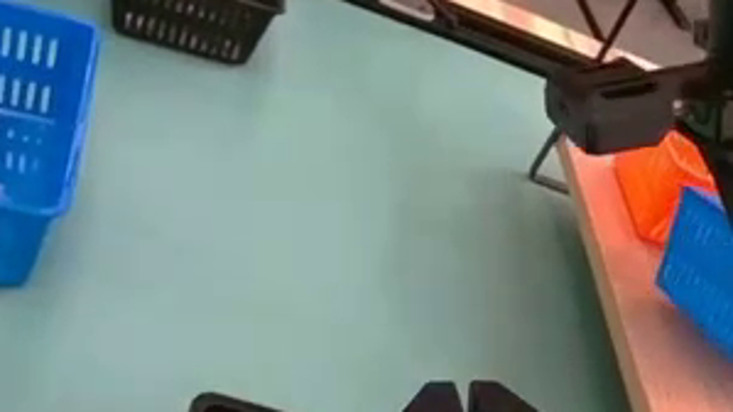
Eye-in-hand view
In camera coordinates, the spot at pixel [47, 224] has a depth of 0.306 m.
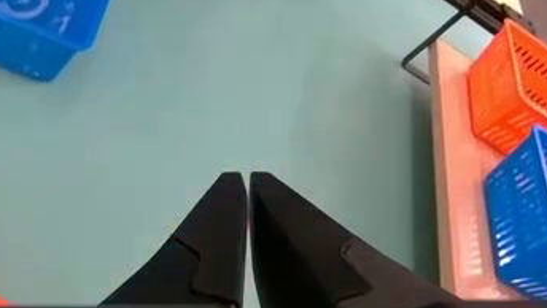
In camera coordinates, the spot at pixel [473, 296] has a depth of 0.350 m.
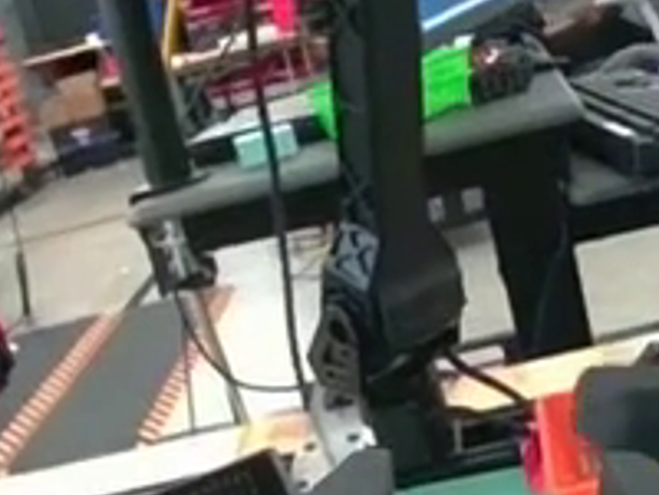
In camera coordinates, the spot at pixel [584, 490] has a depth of 0.510 m.
